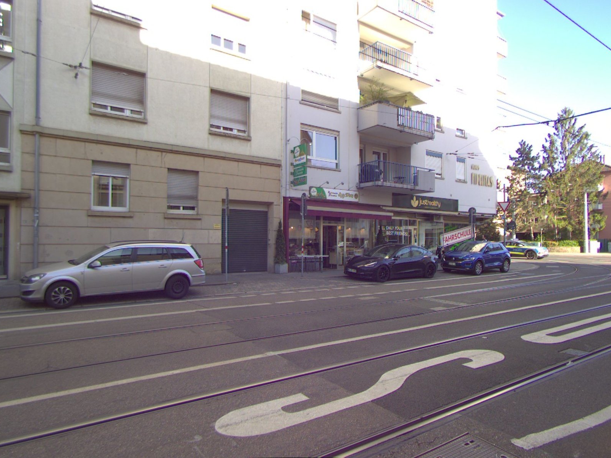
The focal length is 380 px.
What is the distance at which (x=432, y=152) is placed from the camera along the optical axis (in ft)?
75.1

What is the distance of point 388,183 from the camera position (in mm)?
18514

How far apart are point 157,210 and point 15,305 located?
19.2 ft

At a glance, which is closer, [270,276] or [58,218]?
[58,218]

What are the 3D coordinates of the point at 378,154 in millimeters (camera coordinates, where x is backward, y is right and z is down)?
(-22018, 4213, -4184)

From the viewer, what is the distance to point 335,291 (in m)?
11.0

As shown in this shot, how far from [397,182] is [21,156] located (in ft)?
50.1

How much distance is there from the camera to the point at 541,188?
59.0m

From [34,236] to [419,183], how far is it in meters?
16.9

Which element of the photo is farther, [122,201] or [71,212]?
[122,201]

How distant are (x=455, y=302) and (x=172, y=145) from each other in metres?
10.9

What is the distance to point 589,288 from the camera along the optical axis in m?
11.3

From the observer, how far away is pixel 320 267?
17691mm

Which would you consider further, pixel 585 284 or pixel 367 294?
pixel 585 284

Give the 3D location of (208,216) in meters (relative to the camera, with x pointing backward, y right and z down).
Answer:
(-14.74, -3.84, -0.49)

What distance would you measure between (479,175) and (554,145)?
3768 centimetres

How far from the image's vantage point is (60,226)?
11920 millimetres

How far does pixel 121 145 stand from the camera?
12951 mm

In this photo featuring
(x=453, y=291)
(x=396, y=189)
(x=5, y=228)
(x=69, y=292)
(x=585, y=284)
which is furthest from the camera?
(x=396, y=189)

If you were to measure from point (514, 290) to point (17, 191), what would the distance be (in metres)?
14.8

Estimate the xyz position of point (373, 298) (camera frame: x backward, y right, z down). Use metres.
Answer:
(-9.29, 1.66, 1.65)

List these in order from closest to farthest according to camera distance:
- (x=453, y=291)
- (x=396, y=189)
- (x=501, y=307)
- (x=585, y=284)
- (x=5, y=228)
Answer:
(x=501, y=307), (x=453, y=291), (x=5, y=228), (x=585, y=284), (x=396, y=189)

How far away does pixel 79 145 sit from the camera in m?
12.2
